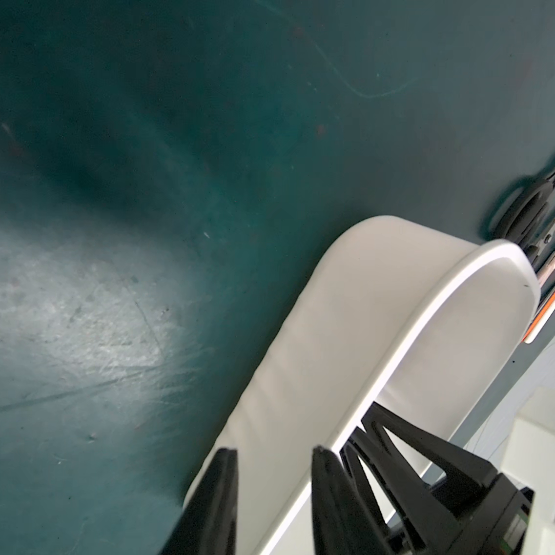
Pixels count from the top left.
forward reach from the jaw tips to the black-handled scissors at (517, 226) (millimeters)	206
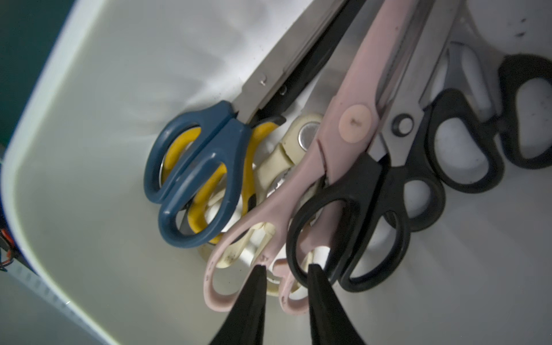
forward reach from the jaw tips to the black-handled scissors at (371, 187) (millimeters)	16
